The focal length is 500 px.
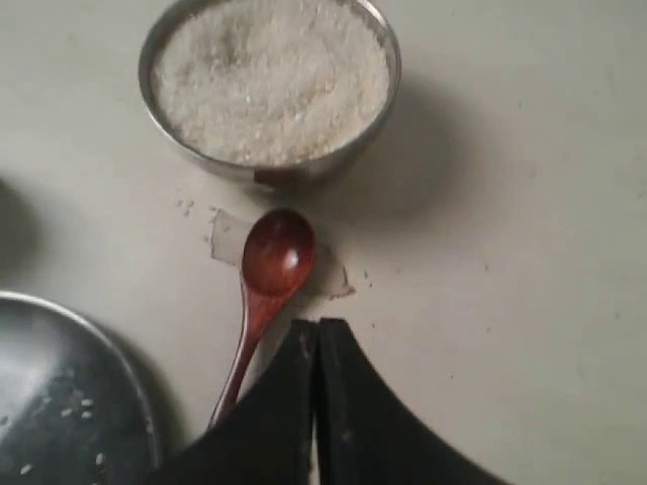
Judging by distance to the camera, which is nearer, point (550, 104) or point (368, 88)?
point (368, 88)

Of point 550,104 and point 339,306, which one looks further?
point 550,104

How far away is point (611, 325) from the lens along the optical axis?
26.8cm

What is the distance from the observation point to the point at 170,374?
25.6 cm

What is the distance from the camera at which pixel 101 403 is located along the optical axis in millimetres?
246

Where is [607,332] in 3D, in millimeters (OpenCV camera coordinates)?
(151, 59, 266)

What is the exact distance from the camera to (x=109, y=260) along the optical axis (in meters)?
0.283

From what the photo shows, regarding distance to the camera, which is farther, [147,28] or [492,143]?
[147,28]

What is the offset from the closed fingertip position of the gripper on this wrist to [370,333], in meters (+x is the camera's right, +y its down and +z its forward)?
(0.027, 0.028, 0.146)

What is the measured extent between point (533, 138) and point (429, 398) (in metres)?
0.177

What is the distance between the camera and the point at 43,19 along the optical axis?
1.185 feet

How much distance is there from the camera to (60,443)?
0.241 metres

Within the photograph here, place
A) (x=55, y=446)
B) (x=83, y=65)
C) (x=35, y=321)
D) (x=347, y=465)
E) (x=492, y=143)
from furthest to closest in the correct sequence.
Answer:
(x=83, y=65)
(x=492, y=143)
(x=35, y=321)
(x=55, y=446)
(x=347, y=465)

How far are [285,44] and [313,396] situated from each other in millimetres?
240

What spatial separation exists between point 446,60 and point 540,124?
7.8 centimetres

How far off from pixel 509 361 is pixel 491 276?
0.152ft

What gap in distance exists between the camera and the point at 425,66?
34.6 centimetres

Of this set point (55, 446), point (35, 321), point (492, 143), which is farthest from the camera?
point (492, 143)

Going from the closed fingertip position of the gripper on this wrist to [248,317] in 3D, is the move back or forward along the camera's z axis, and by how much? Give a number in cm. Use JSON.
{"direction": "forward", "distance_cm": 14.5}

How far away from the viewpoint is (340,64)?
0.917 feet

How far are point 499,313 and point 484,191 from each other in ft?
0.248

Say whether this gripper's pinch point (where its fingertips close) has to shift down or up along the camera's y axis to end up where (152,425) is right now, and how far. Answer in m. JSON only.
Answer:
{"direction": "down", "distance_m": 0.064}

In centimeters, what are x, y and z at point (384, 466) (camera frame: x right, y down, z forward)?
(0.8, 3.0, 6.3)

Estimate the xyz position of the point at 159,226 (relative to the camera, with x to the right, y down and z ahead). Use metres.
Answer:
(-0.095, 0.003, 0.292)

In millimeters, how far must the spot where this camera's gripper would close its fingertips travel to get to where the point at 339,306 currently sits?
153

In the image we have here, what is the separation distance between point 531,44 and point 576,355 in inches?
8.52

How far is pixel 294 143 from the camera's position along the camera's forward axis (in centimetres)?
25.0
